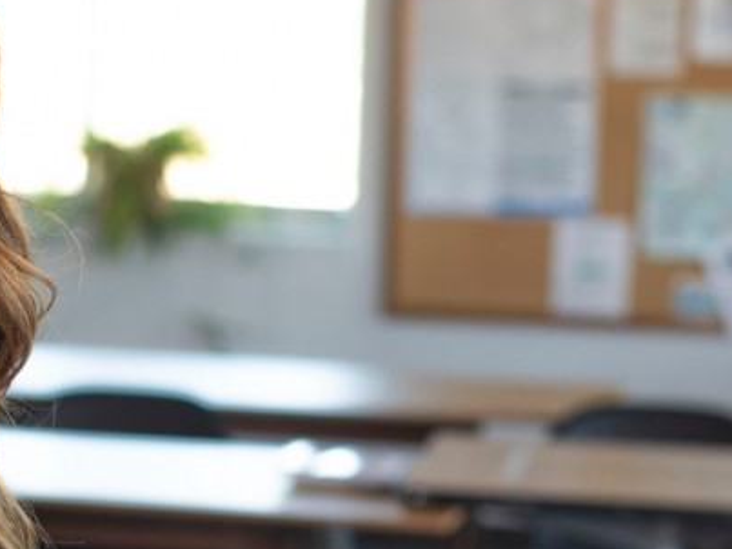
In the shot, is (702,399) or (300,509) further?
(702,399)

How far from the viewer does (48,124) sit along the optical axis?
8.15 m

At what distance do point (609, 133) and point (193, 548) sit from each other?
13.6ft

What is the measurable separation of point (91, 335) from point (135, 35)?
1113 millimetres

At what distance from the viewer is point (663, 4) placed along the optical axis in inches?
298

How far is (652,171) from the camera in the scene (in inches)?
300

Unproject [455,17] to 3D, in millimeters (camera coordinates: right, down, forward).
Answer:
(309, -893, 7681)

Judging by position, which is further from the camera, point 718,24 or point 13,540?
point 718,24

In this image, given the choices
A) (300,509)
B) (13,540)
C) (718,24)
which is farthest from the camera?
(718,24)

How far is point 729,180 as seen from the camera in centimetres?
758

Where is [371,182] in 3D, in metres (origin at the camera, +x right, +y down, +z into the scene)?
(0.02, -0.32, 7.80)

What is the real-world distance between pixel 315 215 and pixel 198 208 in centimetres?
50

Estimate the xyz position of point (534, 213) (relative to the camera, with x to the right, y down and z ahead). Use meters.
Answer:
(0.59, -0.21, 7.69)

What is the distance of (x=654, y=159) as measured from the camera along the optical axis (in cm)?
762

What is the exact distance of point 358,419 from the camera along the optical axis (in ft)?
16.8

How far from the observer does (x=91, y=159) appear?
7815mm

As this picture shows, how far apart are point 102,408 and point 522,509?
1.19 meters

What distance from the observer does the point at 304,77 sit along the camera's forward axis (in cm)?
799

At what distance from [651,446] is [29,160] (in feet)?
13.4

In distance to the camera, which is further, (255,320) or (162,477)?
(255,320)

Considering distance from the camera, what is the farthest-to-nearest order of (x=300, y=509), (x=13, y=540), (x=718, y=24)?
(x=718, y=24) → (x=300, y=509) → (x=13, y=540)

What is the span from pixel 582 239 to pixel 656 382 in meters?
0.56

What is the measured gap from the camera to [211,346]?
7.84 meters
